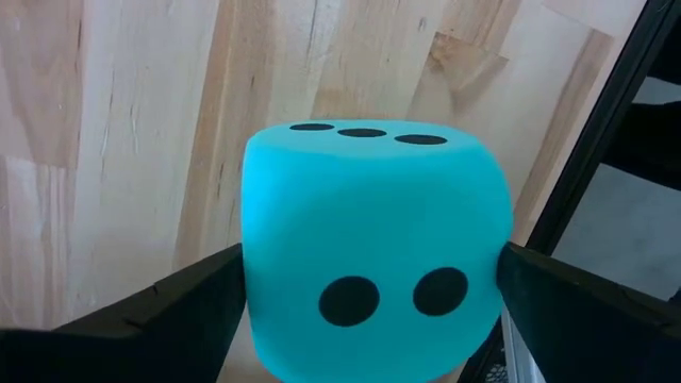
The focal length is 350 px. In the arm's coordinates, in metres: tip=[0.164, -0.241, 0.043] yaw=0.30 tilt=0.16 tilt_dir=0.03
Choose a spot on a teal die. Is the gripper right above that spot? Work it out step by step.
Teal die: pixel (371, 278)
Where the gripper would land: (375, 254)
Error right in the picture ≈ -0.004 m
Error up in the picture ≈ 0.002 m
Picture right, in the arm's axes = (cos(yaw), sin(yaw)) = (cos(0.30), sin(0.30)) = (0.955, 0.296)
Picture up, in the arm's axes = (-sin(yaw), cos(yaw)) = (-0.296, 0.955)
Move = error right × picture right + error up × picture up = -0.004 × (0.955, 0.296) + 0.002 × (-0.296, 0.955) = (-0.004, 0.001) m
New position = tip + move = (0.164, -0.241) + (-0.004, 0.001) = (0.160, -0.240) m
Distance to move = √((-0.004)² + 0.001²) = 0.004 m
Lined up (within 0.02 m)? 0.004 < 0.02, so yes
